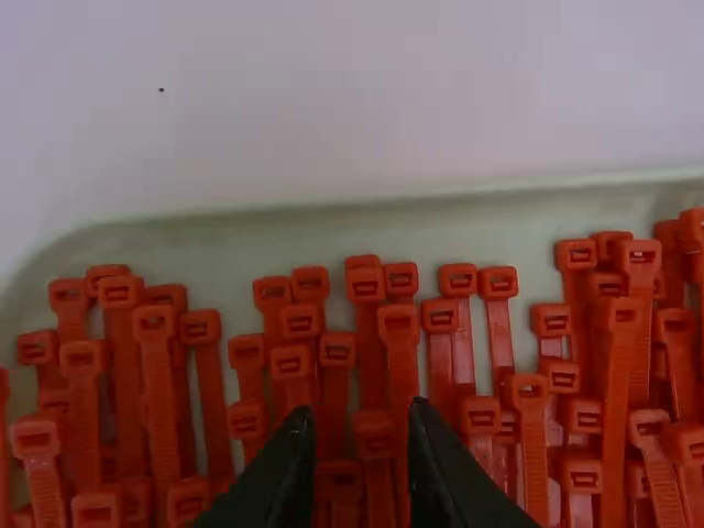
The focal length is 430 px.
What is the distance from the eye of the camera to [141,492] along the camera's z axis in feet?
0.320

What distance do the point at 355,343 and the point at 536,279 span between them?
5.1 cm

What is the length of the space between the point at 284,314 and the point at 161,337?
30mm

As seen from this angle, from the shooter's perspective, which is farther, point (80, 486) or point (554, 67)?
point (554, 67)

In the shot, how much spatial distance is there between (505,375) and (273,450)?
0.211 feet

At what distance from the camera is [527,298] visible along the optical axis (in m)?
0.113

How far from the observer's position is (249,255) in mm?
114

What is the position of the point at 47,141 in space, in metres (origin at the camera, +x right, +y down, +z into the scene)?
(-0.090, -0.036, 0.121)

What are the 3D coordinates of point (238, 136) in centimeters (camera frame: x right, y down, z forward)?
(-3.5, -3.7, 12.1)

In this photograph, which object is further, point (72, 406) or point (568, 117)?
point (568, 117)

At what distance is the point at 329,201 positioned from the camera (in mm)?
111

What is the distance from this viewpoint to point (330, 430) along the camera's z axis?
0.106 meters

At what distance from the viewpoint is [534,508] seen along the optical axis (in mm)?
100

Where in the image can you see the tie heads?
[331, 364]

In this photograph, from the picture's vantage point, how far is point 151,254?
0.371 ft

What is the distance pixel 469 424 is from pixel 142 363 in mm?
80

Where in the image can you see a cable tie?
(354, 441)

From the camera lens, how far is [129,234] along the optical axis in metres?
0.112
